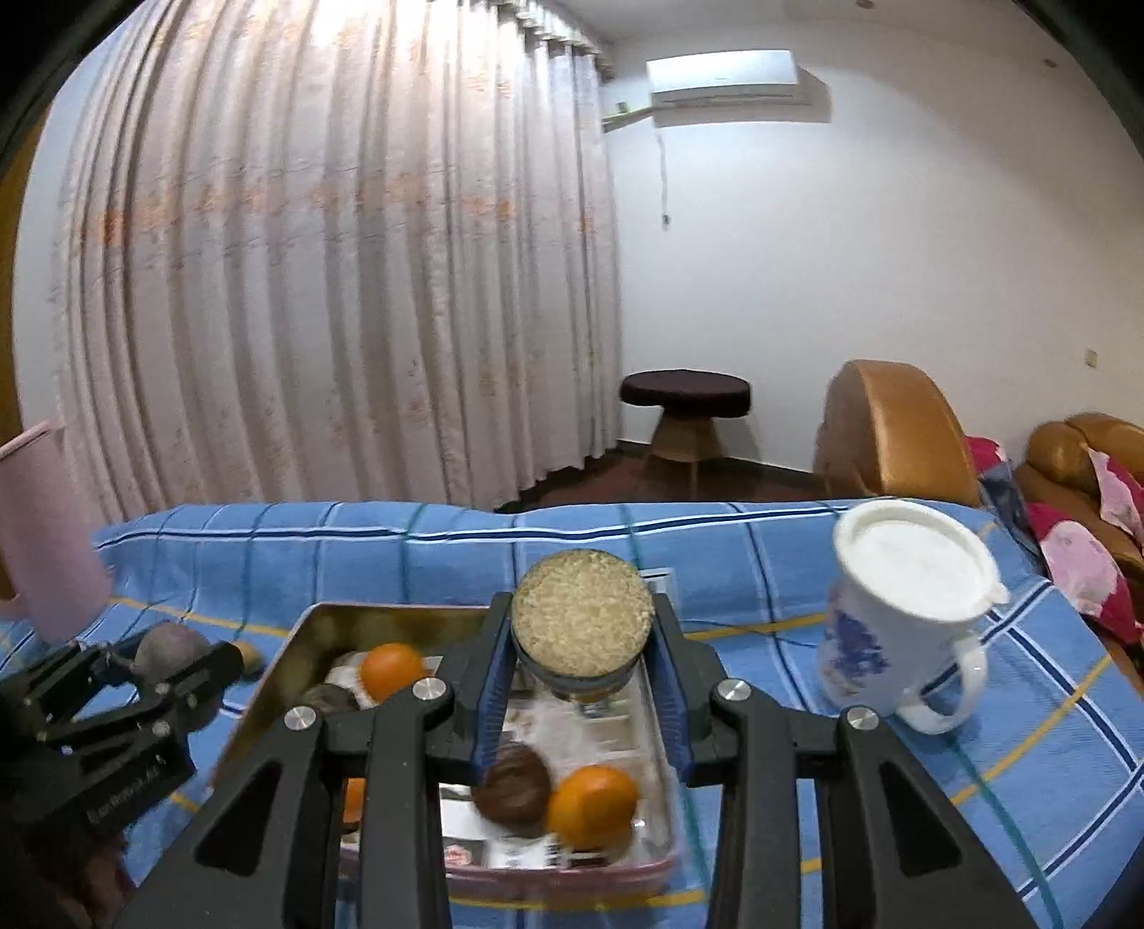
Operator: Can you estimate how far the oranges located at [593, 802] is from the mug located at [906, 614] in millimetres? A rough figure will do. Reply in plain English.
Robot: The straight-line distance between the mug and the oranges is 151 mm.
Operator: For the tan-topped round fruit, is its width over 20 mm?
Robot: Yep
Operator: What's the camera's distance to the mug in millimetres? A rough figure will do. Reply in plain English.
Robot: The estimated depth of the mug from the camera is 144 mm.
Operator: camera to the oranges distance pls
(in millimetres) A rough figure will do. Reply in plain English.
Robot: The oranges appear at a camera distance of 140 mm.
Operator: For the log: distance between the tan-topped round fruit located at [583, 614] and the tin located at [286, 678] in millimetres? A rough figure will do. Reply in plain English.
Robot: The direct distance between the tan-topped round fruit and the tin works out to 204 mm.
